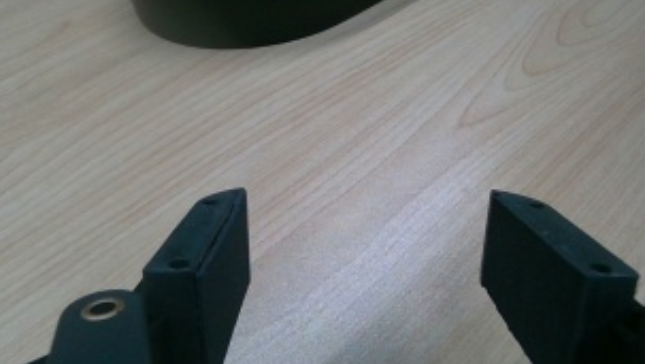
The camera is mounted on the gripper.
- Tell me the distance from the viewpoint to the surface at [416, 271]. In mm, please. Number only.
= 142
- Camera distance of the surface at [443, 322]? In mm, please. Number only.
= 130
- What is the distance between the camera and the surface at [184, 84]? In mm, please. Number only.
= 220
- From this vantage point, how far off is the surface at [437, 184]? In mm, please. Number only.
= 165
